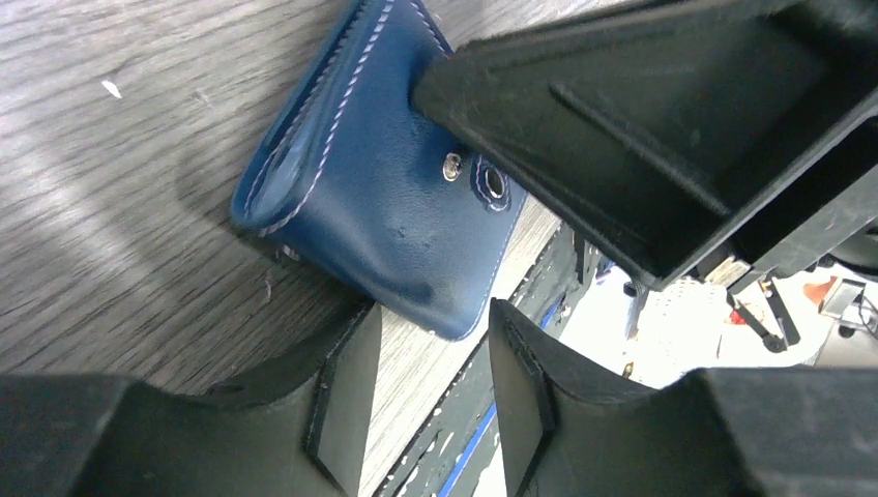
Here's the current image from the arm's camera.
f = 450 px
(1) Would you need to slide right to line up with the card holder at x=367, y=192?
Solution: no
